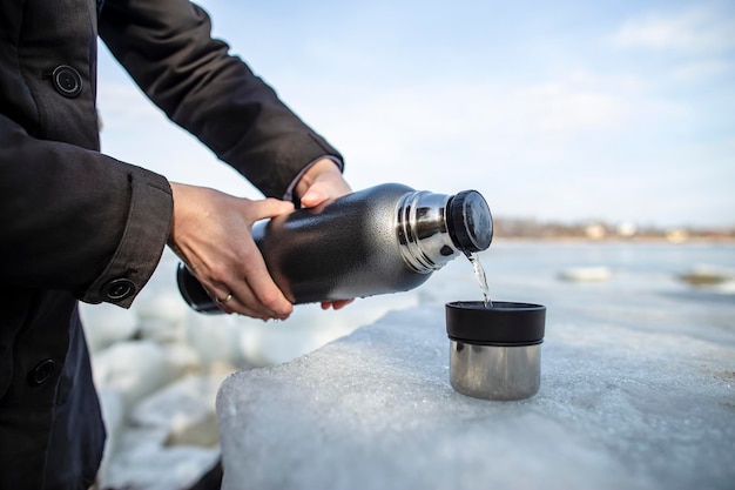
Question: In this image, is the metal cup at column 496, row 348 narrower than 190 millimetres? Write 1 for yes and 0 for no.
Answer: 1

Question: How wide does the hand have to open to take the thermos spout at column 442, row 228? Use mm.
Answer: 66

Question: Is the width of the black thermos at column 363, row 245 above 57 millimetres? Write 1 for yes and 0 for no.
Answer: 1

Question: How long is the black thermos at column 363, row 245 at its longest point? Use mm.
Answer: 315

Question: longest dimension the cup black lid at column 496, row 323
Use mm.
Answer: 77

Question: Quick one: depth of the metal cup at column 496, row 348? Use mm.
Answer: 526

